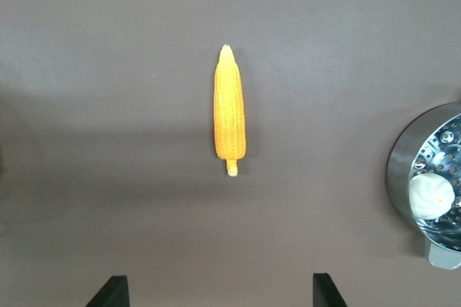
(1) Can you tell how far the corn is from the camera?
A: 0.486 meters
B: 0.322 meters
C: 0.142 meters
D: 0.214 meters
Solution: A
